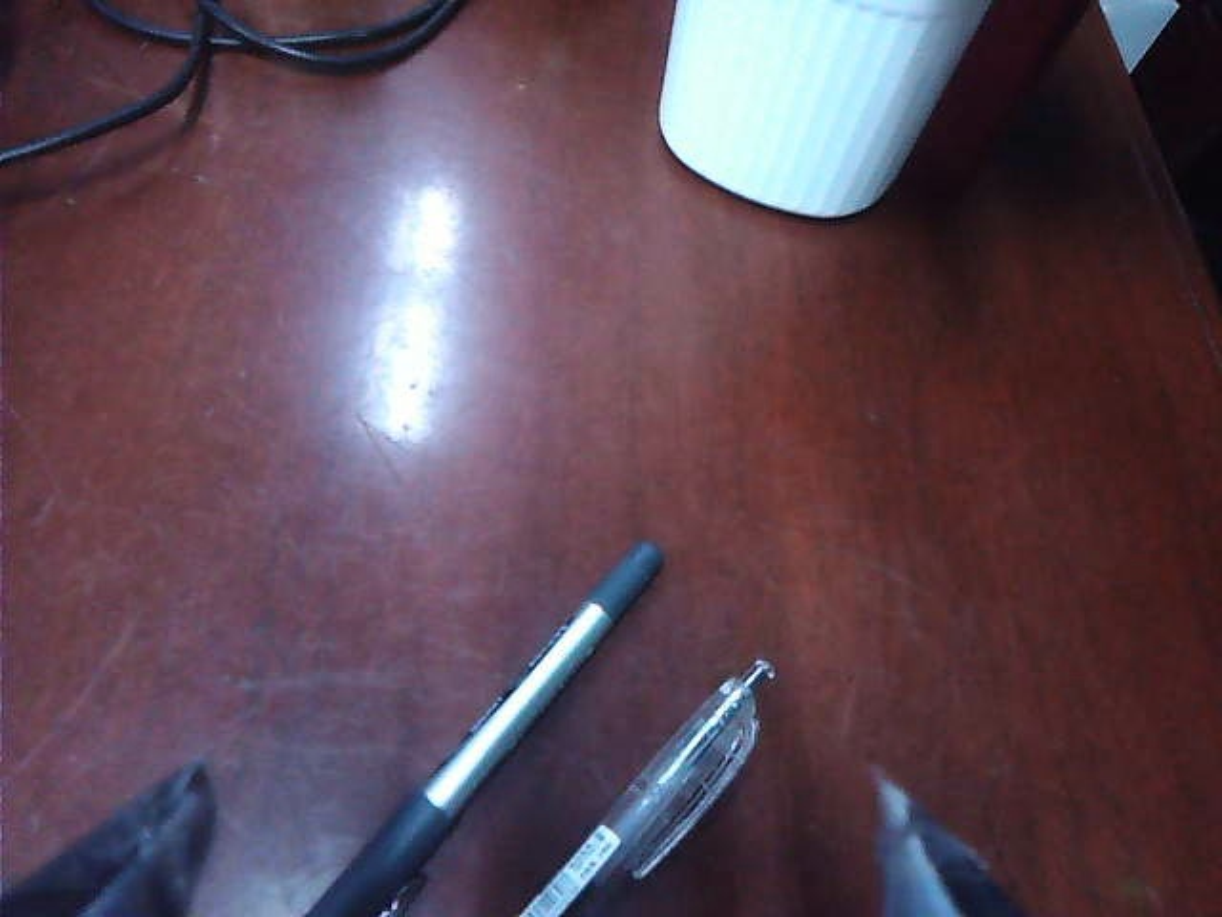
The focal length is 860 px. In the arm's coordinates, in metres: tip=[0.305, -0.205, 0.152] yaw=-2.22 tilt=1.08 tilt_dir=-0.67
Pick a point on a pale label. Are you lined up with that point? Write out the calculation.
Pale label: pixel (575, 872)
Where the gripper would land if lowered vertically: (554, 913)
Offset right in the image ≈ 0.003 m
Offset up in the image ≈ 0.007 m
Image right, in the arm's axes = (cos(yaw), sin(yaw)) = (cos(-2.22), sin(-2.22)) = (-0.605, -0.797)
Image up, in the arm's axes = (-sin(yaw), cos(yaw)) = (0.797, -0.605)
Move = offset right · image right + offset up · image up = 0.003 · (-0.605, -0.797) + 0.007 · (0.797, -0.605) = (0.004, -0.007) m
New position = tip + move = (0.305, -0.205) + (0.004, -0.007) = (0.309, -0.212) m
Distance to move = √(0.004² + (-0.007)²) = 0.008 m
Lined up (within 0.02 m)? 0.008 < 0.02, so yes
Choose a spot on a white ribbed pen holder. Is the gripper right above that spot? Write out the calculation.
White ribbed pen holder: pixel (814, 106)
Where the gripper would land if lowered vertically: (554, 913)
Offset right in the image ≈ 0.064 m
Offset up in the image ≈ 0.209 m
Image right, in the arm's axes = (cos(yaw), sin(yaw)) = (cos(-2.22), sin(-2.22)) = (-0.605, -0.797)
Image up, in the arm's axes = (-sin(yaw), cos(yaw)) = (0.797, -0.605)
Move = offset right · image right + offset up · image up = 0.064 · (-0.605, -0.797) + 0.209 · (0.797, -0.605) = (0.128, -0.177) m
New position = tip + move = (0.305, -0.205) + (0.128, -0.177) = (0.433, -0.382) m
Distance to move = √(0.128² + (-0.177)²) = 0.218 m
Lined up (within 0.02 m)? 0.218 ≥ 0.02, so no
